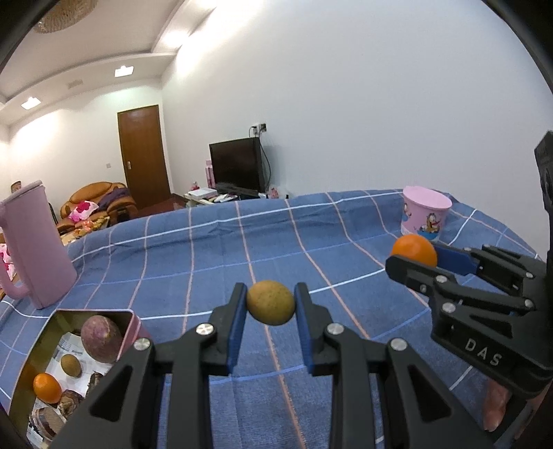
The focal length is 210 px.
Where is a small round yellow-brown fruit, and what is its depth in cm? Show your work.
Location: (269, 301)
Edges: (270, 280), (270, 325)
Size in pixels = 325 - 280 = 45 px
True size ≈ 2.4 cm
Distance = focal length * true size / size in pixels = 210 * 2.4 / 45 = 11.2 cm
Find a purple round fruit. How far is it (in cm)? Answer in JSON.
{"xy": [100, 334], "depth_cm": 13.4}
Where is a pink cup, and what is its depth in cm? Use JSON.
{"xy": [425, 206], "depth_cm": 27.8}
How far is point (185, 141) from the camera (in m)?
2.852
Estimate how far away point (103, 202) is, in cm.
252.2
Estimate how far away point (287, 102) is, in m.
1.273
